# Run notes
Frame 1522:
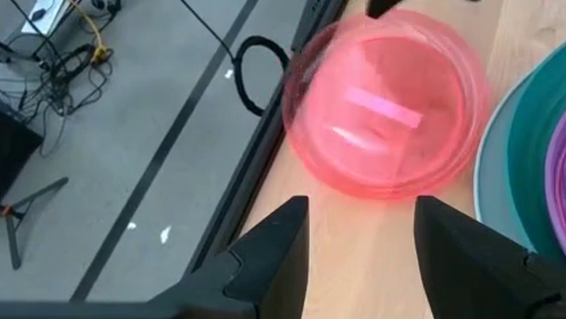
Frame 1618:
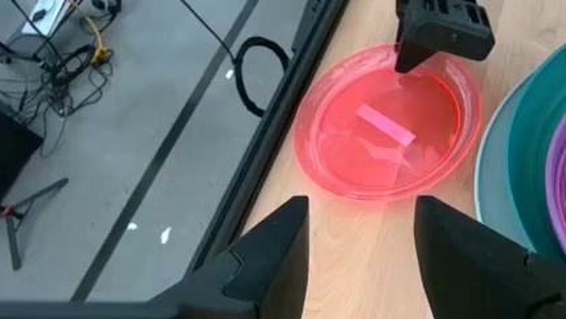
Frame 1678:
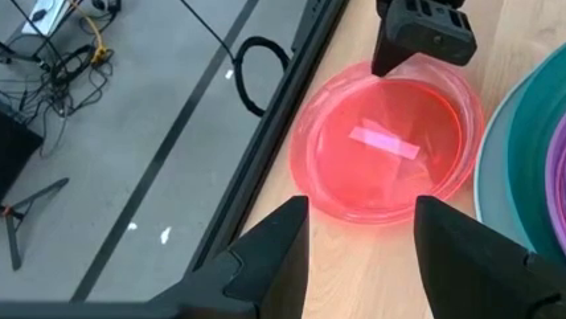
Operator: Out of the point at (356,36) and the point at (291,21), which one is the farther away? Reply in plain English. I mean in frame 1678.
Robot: I think the point at (291,21).
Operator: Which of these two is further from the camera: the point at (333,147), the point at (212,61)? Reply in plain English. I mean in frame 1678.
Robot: It would be the point at (212,61).
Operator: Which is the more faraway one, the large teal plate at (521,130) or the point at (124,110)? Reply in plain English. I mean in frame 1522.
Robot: The point at (124,110) is further.
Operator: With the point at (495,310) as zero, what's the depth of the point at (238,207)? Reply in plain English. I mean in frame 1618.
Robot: Roughly 0.30 metres farther from the camera.
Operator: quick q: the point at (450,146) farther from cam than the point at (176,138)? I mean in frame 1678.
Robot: Nope.
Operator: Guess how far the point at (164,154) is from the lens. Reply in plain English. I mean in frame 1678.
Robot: Maybe 1.87 metres.
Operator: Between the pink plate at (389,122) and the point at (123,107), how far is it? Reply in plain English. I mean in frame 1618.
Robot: Approximately 2.04 metres.
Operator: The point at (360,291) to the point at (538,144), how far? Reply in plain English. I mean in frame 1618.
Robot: My estimate is 0.15 metres.
